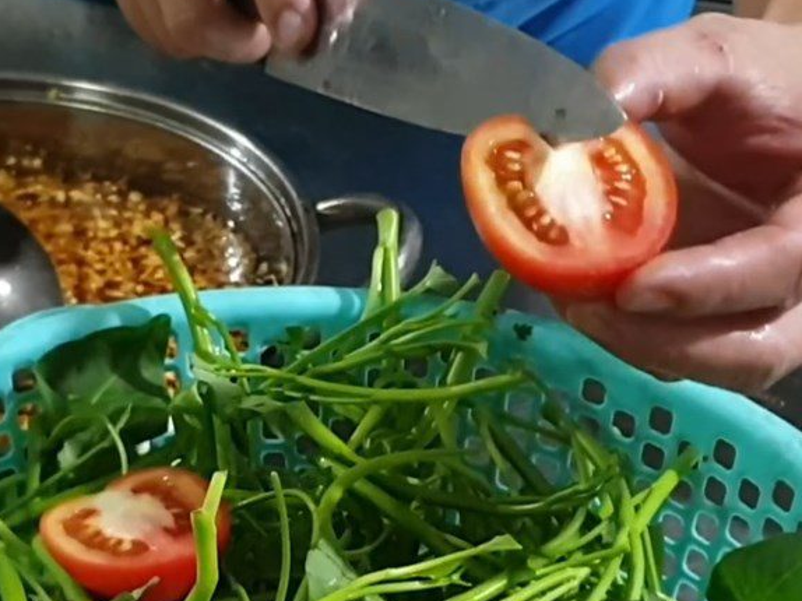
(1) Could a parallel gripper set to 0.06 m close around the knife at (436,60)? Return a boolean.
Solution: true
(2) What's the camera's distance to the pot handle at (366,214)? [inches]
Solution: 37.4 in
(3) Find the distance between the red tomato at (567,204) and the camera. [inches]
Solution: 26.8 in
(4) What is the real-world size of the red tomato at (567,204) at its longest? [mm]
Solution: 70 mm
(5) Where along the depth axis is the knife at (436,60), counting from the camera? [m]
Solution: 0.712 m
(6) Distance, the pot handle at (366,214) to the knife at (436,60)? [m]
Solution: 0.240 m
